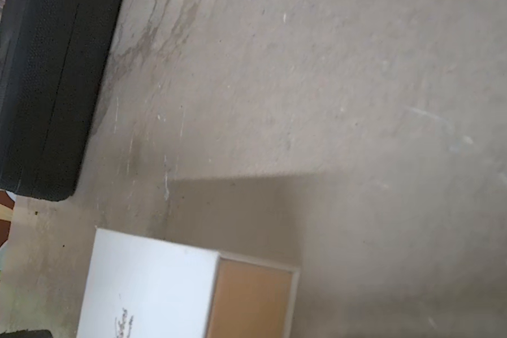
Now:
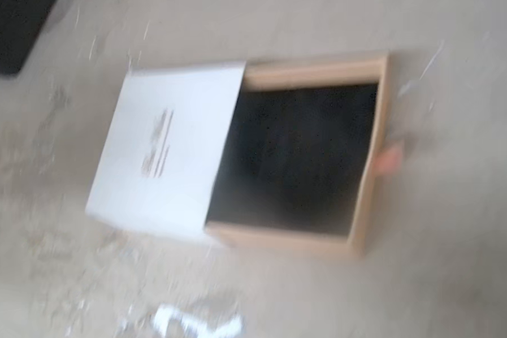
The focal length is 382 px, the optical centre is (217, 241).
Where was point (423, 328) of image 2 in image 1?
out of view
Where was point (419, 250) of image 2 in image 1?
out of view
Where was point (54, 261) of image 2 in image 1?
out of view
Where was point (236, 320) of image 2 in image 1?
out of view
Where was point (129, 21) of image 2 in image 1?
[163, 109]
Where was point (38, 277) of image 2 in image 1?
out of view
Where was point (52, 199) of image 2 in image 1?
out of view
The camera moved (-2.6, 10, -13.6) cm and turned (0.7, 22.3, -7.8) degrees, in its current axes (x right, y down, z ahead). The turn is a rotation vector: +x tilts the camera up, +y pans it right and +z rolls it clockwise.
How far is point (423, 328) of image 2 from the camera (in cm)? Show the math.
Same point in image 1: out of view, so can't triangulate
Depth ~ 17.3 cm
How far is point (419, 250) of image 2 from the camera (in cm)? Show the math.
Same point in image 1: out of view, so can't triangulate
Depth ~ 18.1 cm
